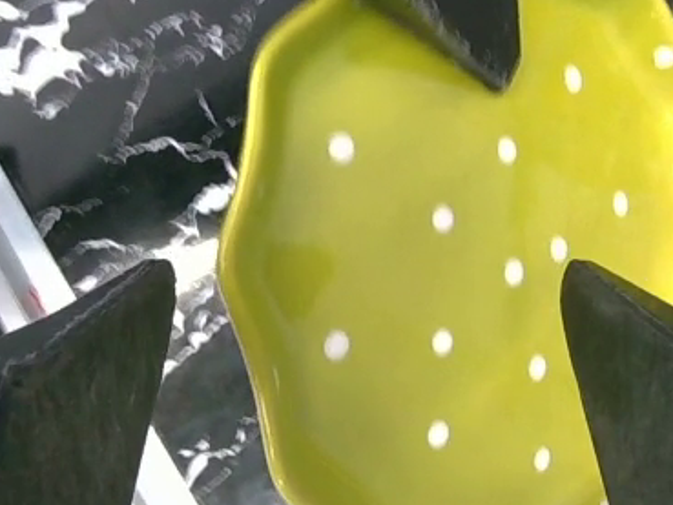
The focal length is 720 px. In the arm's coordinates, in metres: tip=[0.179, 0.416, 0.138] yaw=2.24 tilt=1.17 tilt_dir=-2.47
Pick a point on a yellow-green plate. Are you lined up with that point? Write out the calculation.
Yellow-green plate: pixel (413, 210)
Going straight down, the gripper lands at: (369, 303)
Error right in the image ≈ 0.013 m
Error up in the image ≈ 0.026 m
Image right, in the arm's axes = (cos(yaw), sin(yaw)) = (cos(2.24), sin(2.24)) = (-0.620, 0.784)
Image up, in the arm's axes = (-sin(yaw), cos(yaw)) = (-0.784, -0.620)
Move = error right · image right + error up · image up = 0.013 · (-0.620, 0.784) + 0.026 · (-0.784, -0.620) = (-0.028, -0.006) m
Target = tip + move = (0.179, 0.416) + (-0.028, -0.006) = (0.151, 0.410) m
Distance to move = √((-0.028)² + (-0.006)²) = 0.029 m
Lined up (within 0.02 m)? 0.029 ≥ 0.02, so no
